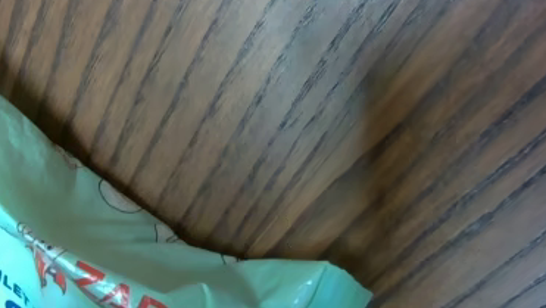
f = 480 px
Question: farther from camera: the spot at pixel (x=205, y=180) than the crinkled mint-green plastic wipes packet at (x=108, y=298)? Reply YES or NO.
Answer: YES.

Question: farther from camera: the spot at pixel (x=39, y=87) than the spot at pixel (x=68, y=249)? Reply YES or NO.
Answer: YES.

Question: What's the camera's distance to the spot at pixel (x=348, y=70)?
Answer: Approximately 109mm.

